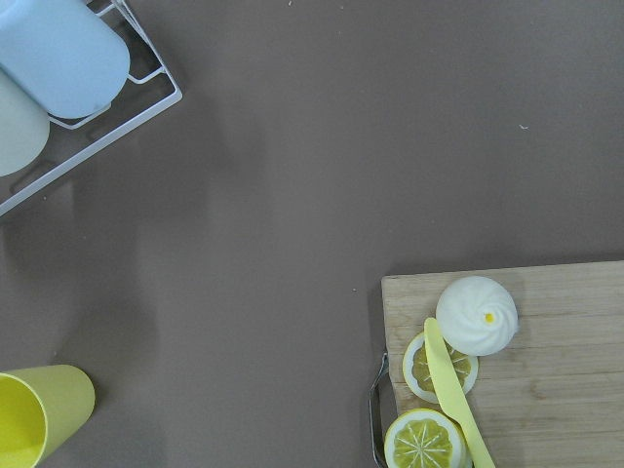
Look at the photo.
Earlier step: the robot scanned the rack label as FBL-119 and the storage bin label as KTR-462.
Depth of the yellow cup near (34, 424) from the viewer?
Around 0.372 metres.
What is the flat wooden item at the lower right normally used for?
Cutting food on
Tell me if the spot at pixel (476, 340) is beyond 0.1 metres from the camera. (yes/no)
yes
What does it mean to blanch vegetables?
Boil briefly, then cool in ice water
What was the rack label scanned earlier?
FBL-119
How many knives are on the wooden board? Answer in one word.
One
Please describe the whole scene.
A plain grey-brown surface has a wooden board at the lower right, holding lemon pieces, a pale yellow knife and a round white item with a swirled top. A yellow cup lies on its side at the lower left. At the upper left, a white wire rack holds a light blue cup and a whitish one.
